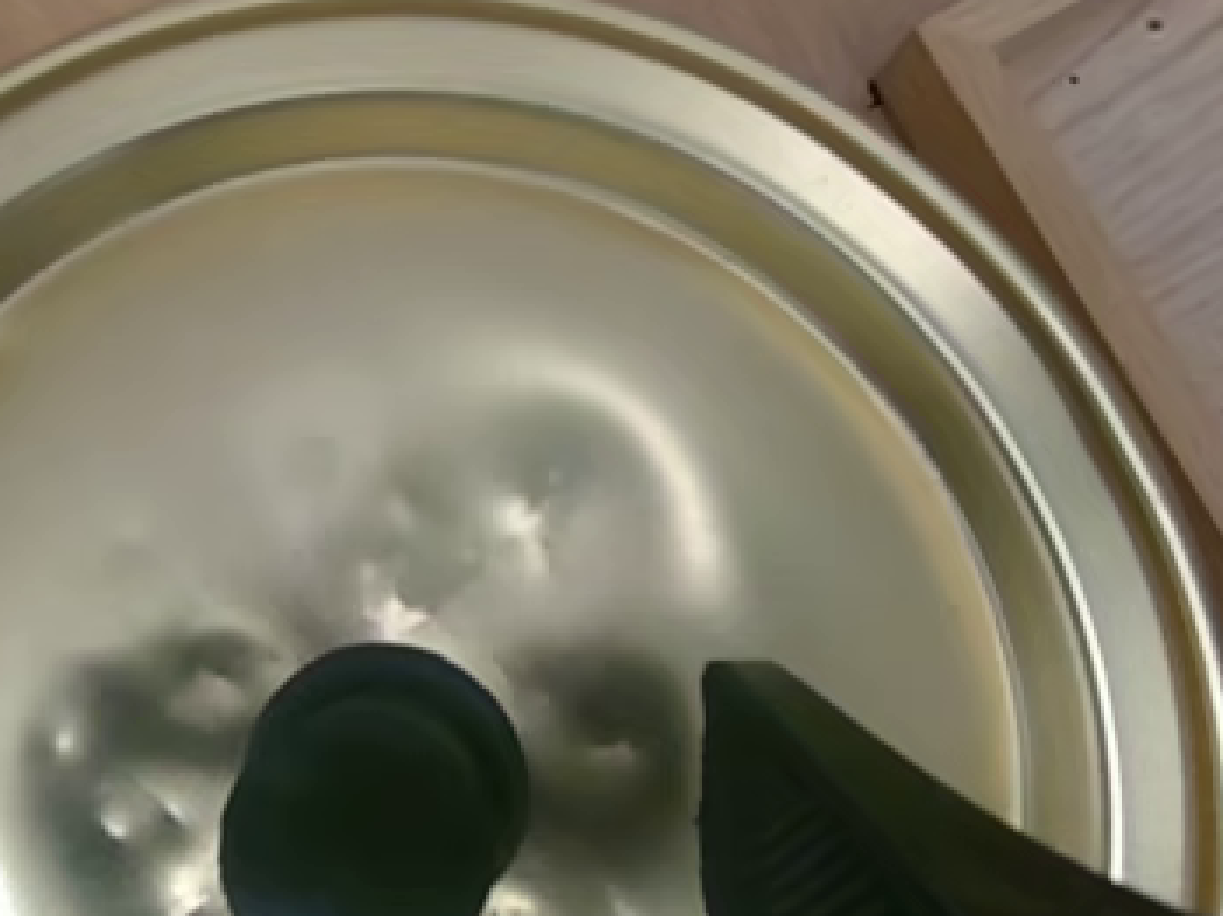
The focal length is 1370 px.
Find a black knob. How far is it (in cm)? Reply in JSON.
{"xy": [375, 812], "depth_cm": 11.5}
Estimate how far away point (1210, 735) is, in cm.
13.9
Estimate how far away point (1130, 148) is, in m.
0.209
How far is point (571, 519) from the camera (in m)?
0.143
